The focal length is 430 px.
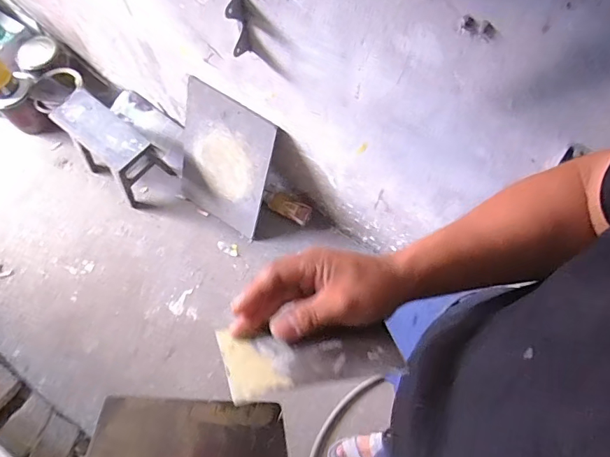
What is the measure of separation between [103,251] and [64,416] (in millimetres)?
509

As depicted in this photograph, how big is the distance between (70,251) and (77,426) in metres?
0.550

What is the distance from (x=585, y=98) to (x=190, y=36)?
87.5 cm

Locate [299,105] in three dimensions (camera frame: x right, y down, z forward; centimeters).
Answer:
(-1.4, -29.0, 101.6)

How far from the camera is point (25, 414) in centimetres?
127.3

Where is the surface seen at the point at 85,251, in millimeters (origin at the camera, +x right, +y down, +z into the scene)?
(-736, 79, 1449)

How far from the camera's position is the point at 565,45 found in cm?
54.3

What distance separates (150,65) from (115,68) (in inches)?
12.72

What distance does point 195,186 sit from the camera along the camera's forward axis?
144.8cm

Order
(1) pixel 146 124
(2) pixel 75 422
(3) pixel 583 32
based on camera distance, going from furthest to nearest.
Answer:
(1) pixel 146 124, (2) pixel 75 422, (3) pixel 583 32

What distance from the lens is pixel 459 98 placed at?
72.3 centimetres

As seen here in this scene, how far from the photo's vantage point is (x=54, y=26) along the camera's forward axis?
1574mm

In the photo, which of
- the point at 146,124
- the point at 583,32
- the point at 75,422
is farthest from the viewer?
the point at 146,124

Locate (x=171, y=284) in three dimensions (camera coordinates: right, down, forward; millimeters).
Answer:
(-434, 181, 1408)

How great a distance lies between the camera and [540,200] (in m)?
0.377

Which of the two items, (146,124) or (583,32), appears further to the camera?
(146,124)

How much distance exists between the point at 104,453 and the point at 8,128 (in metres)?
1.812

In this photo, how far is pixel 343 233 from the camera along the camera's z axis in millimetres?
1463

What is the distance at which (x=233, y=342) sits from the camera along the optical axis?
1.108 feet

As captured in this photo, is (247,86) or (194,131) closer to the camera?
(247,86)

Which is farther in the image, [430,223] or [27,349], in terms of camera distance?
[27,349]

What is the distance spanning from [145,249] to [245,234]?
339mm

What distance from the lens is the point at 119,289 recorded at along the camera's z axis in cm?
140.3
